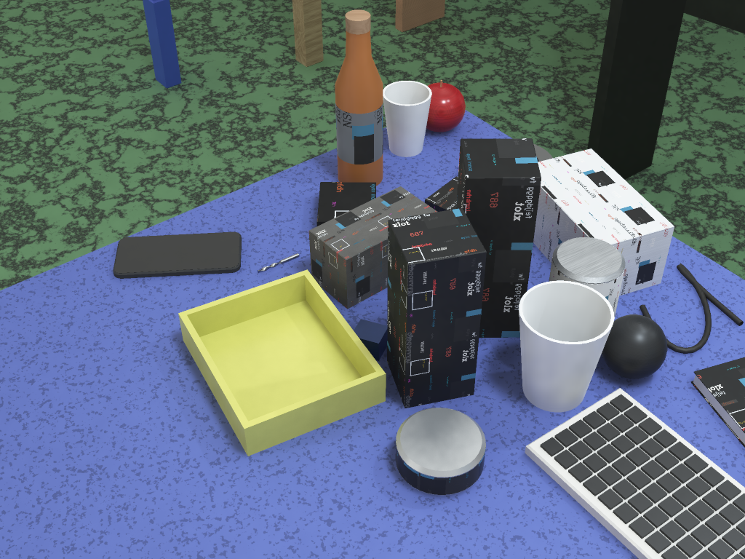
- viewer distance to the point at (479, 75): 3185 mm
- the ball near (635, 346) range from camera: 1001 mm
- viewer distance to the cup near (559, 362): 949 mm
